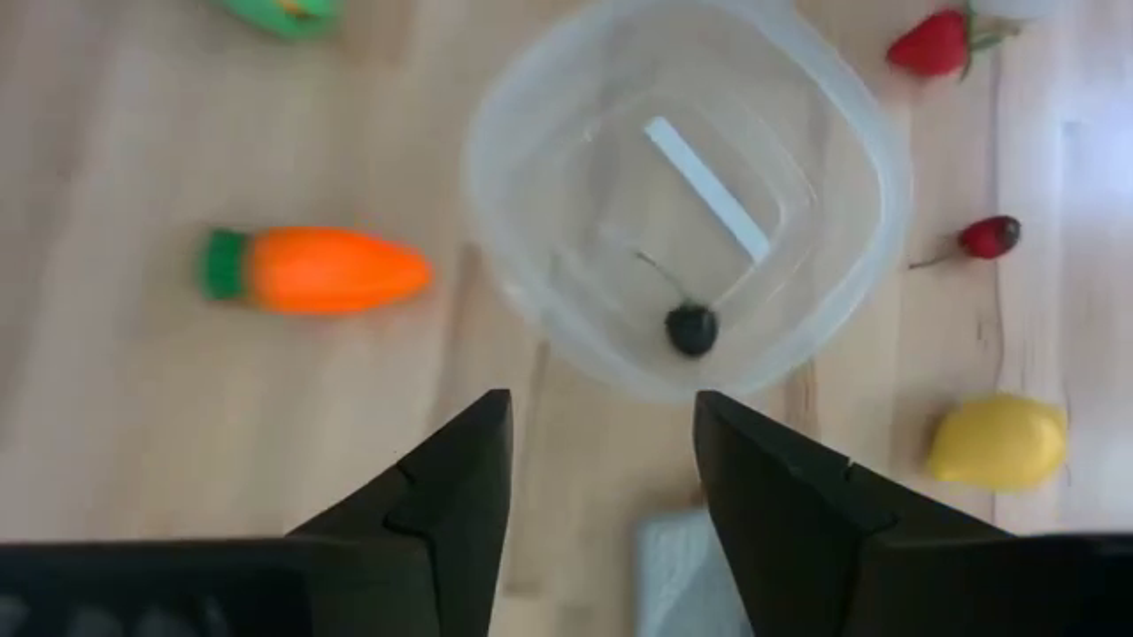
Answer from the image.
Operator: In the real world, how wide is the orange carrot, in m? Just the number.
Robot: 0.04
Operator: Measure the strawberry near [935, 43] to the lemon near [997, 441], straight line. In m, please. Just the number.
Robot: 0.20
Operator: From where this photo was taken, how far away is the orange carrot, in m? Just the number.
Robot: 0.23
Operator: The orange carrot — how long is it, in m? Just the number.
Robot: 0.09
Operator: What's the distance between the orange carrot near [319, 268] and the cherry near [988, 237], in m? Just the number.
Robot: 0.31
